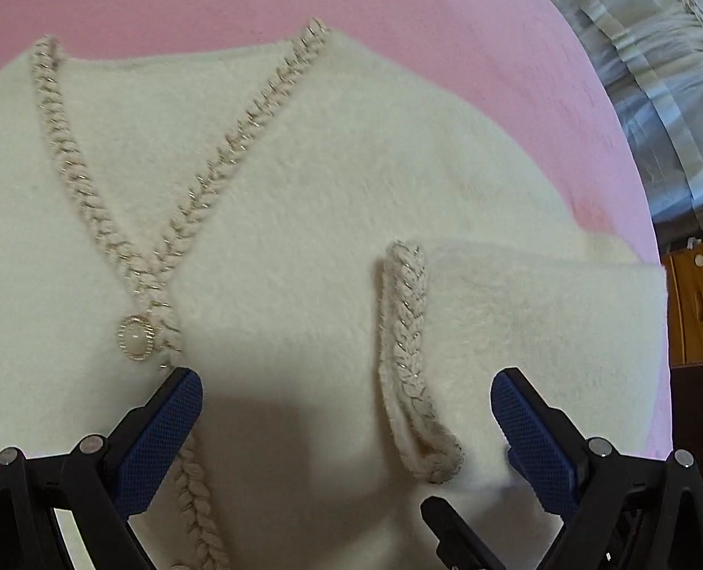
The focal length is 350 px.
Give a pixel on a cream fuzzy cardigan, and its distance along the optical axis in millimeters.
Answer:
[288,206], 172 millimeters

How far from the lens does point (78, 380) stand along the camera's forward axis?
4.82 inches

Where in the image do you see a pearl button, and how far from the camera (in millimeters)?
(136, 338), 136 millimeters

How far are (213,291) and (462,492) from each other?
177mm

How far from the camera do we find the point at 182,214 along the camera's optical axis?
154mm

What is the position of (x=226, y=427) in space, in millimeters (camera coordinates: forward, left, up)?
(143, 57, -66)

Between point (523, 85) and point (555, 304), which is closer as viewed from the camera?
point (555, 304)

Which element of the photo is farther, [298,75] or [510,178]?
[510,178]

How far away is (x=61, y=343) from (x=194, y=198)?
0.326 ft

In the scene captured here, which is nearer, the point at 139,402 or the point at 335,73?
the point at 139,402

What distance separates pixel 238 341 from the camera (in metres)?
0.153

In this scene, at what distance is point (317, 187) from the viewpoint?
0.179m

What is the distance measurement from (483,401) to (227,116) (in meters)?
0.218

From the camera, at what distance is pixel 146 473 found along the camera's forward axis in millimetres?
70

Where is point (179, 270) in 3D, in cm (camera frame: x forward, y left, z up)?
(14.9, 8.0, 0.6)

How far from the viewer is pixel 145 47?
161 mm

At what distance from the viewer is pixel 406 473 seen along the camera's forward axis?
16.7cm

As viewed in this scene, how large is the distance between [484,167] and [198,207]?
0.181 m

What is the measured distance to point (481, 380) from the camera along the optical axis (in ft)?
0.613
